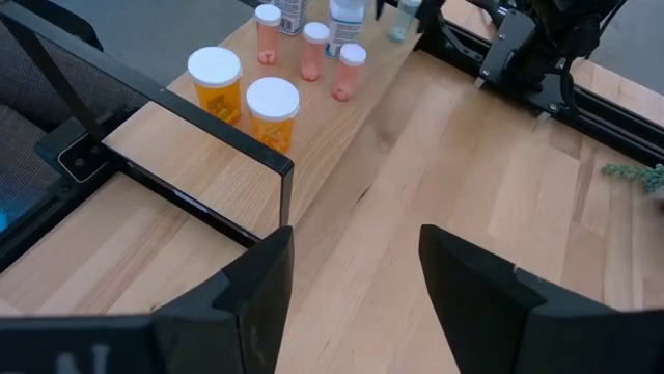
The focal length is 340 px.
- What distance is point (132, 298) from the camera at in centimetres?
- About 29.6 cm from the camera.
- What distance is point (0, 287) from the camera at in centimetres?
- That's 28.4 cm.
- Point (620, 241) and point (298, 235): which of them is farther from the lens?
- Probably point (620, 241).
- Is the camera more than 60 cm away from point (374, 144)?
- No.
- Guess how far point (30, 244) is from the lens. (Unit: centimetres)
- Roughly 30.6 cm.
